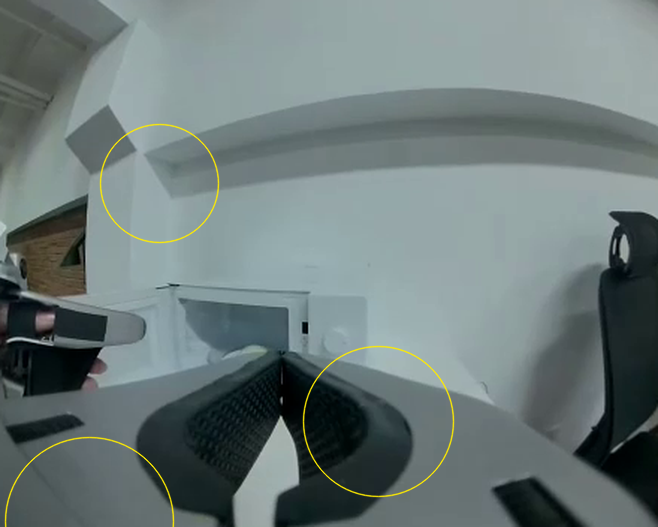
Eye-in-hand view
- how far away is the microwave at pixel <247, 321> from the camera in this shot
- about 68.0 cm
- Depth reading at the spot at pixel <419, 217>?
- about 61.9 cm
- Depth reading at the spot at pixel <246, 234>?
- about 70.0 cm
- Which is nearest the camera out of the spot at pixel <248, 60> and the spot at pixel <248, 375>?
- the spot at pixel <248, 375>
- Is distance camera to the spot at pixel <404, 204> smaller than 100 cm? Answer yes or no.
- yes
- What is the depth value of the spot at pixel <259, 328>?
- about 67.5 cm
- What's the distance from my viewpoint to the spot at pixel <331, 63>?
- about 46.7 cm
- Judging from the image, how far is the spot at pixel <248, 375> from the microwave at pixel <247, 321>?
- about 65.3 cm
